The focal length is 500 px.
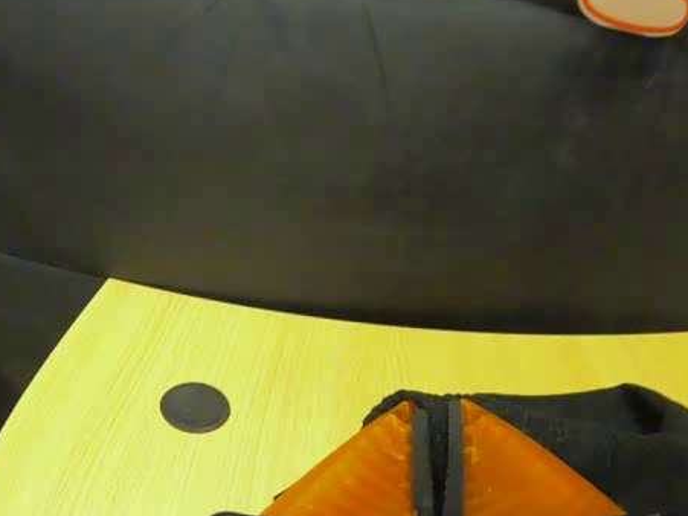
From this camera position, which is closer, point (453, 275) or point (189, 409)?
point (189, 409)

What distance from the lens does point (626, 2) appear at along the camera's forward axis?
0.289 meters

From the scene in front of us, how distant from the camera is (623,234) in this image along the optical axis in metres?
0.421

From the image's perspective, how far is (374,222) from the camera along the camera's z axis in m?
0.430

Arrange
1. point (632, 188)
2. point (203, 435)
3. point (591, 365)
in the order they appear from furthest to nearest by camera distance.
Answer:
point (591, 365) > point (632, 188) > point (203, 435)

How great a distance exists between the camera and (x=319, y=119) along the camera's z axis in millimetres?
381

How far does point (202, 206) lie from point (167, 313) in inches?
5.01

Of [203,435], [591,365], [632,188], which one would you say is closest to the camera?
[203,435]

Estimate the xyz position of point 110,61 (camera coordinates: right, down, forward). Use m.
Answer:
(-0.216, -0.178, 0.359)

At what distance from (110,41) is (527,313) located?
0.503m

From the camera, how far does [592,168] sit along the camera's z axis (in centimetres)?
38.5

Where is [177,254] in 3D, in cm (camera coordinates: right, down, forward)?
(-16.5, 0.2, 46.1)

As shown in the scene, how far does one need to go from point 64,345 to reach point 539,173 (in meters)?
0.468

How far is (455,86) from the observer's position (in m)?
0.356

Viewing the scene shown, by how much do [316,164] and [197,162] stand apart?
0.353 feet

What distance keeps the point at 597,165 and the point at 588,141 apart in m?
0.029

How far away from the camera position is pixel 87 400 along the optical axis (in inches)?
13.44

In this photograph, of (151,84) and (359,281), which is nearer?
(151,84)

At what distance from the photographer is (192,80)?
0.368 m

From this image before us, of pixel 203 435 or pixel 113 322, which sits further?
pixel 113 322

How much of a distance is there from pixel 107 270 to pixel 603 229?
51.0cm

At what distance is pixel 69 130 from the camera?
393mm

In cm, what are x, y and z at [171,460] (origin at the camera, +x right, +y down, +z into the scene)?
(-13.3, 17.3, 31.4)
